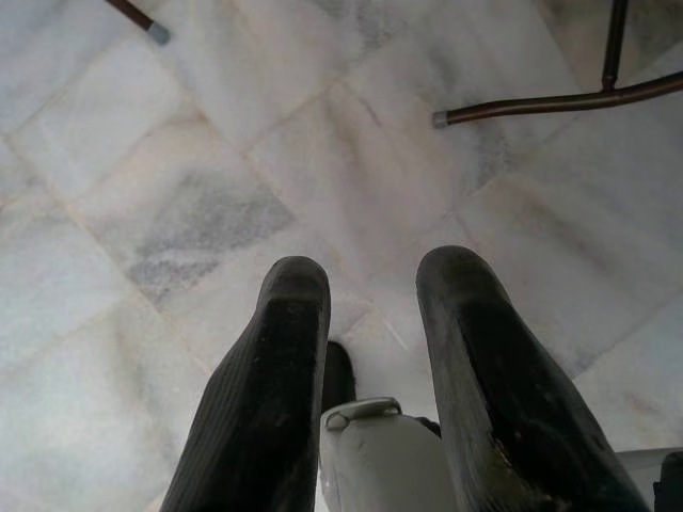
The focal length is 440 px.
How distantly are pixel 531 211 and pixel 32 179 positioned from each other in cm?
78.0

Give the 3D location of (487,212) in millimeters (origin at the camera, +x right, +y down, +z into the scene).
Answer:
(225, -69, 689)

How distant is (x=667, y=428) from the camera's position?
67.1 centimetres

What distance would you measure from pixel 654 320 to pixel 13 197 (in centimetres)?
101.8

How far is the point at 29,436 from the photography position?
2.048ft

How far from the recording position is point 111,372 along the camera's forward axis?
0.637 m

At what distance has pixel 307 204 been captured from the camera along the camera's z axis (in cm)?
67.3

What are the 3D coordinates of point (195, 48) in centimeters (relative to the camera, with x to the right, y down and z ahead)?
(-23.9, -33.2, 68.5)

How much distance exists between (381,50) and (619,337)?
0.598 meters

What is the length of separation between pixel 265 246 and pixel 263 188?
0.092m

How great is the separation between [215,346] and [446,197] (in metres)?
0.423

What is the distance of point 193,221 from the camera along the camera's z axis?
0.661m

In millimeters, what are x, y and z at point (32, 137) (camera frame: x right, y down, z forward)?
(-482, -184, 660)

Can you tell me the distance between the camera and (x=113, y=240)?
65.3 cm

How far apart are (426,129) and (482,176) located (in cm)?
11.8

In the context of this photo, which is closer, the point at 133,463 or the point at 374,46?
the point at 133,463

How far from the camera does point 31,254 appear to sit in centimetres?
64.6

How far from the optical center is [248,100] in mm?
682

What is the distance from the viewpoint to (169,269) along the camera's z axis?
2.141ft

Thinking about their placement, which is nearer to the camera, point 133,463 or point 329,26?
point 133,463
